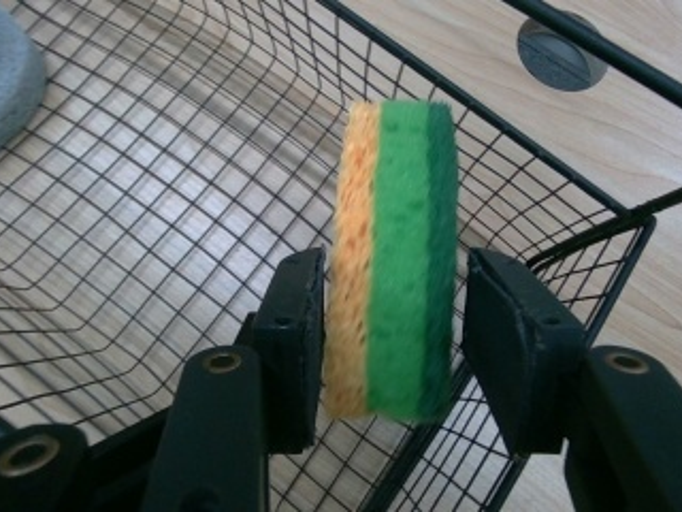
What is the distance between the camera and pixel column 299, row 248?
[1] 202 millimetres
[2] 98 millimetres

[1] 202 millimetres

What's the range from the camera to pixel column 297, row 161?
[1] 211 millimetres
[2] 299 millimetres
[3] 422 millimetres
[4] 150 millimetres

[1] 211 millimetres

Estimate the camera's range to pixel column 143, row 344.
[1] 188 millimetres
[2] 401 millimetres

[1] 188 millimetres

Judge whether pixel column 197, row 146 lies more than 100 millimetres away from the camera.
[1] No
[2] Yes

[2] Yes

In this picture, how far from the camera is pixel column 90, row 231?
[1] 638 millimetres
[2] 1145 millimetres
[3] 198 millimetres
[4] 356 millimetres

[3] 198 millimetres

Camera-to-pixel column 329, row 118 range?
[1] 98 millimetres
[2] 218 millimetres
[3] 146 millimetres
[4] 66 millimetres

[2] 218 millimetres

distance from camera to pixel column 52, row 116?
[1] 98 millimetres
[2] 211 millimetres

[2] 211 millimetres

